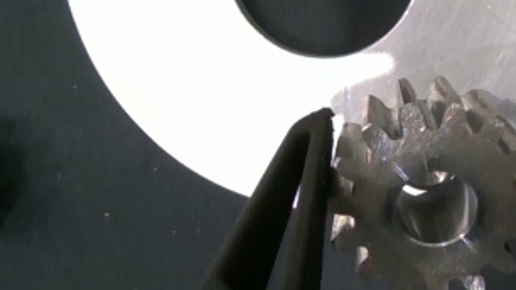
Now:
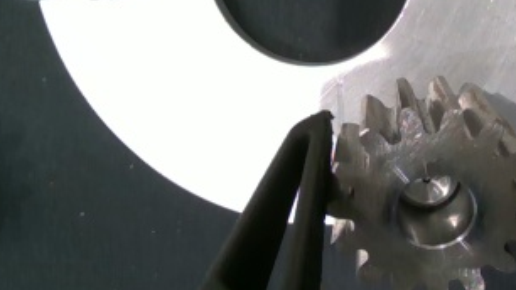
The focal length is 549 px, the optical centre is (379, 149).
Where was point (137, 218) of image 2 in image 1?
[157, 216]
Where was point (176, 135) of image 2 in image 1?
[196, 137]
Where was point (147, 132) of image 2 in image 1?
[169, 134]
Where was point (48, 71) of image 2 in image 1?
[77, 76]
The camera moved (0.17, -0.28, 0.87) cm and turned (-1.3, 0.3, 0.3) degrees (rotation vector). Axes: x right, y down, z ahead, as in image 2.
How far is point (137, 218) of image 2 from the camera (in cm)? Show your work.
Match in image 1: (157, 216)
Lens distortion: small
With the camera's turn undone = (157, 216) rotated by (1.3, -0.3, -0.3) degrees = (155, 205)
Parallax in x = 155 - 137 = 18 px
Pixels from centre = 155 - 379 = -224 px
Depth = (focal length · move right - pixels from centre · move ahead) / parallax = (549 · 0.17 - (-224) · 0.87) / 18 = (93.33 - (-194.88)) / 18 = 288.21 / 18 = 16.0 cm
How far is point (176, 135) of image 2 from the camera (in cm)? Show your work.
Match in image 1: (196, 137)
Lens distortion: small
With the camera's turn undone = (196, 137) rotated by (1.3, -0.3, -0.3) degrees = (193, 125)
Parallax in x = 193 - 176 = 17 px
Pixels from centre = 193 - 379 = -186 px
Depth = (focal length · move right - pixels from centre · move ahead) / parallax = (549 · 0.17 - (-186) · 0.87) / 17 = (93.33 - (-161.82)) / 17 = 255.15 / 17 = 15.0 cm
